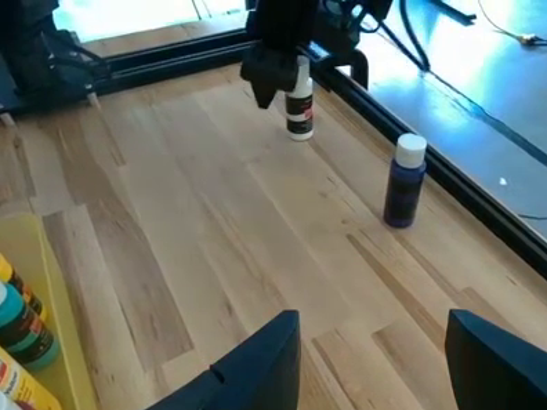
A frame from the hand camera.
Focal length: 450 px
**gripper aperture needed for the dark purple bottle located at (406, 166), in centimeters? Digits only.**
3.2

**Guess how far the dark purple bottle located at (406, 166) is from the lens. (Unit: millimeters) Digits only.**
421

